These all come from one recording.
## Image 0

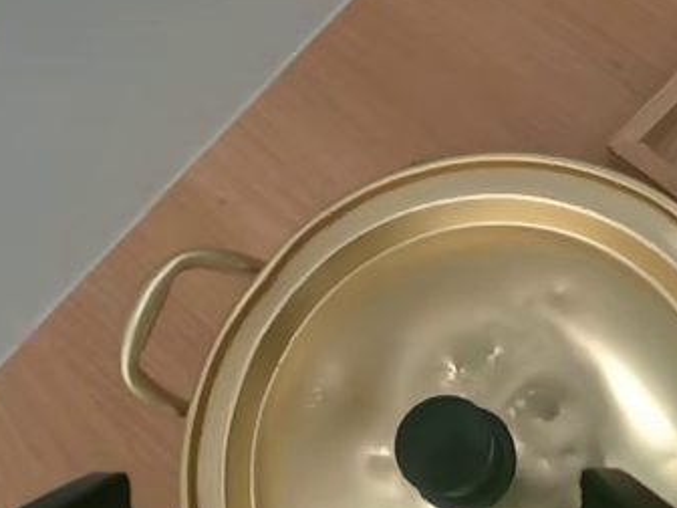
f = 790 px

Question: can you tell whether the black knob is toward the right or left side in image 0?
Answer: right

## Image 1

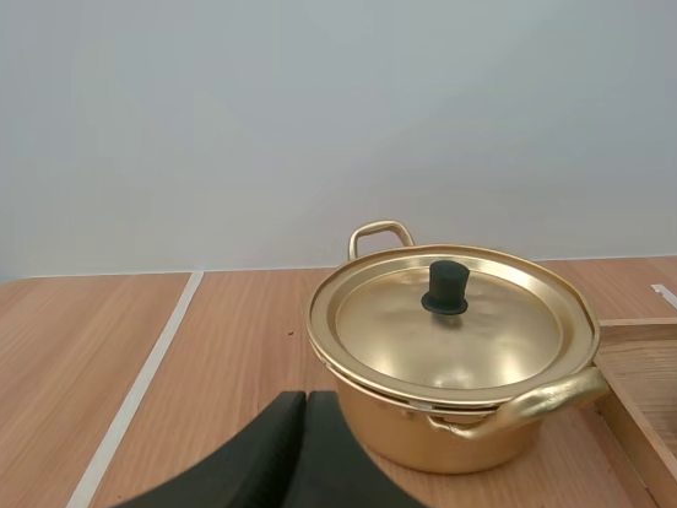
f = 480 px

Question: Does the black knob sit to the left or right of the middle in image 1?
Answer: right

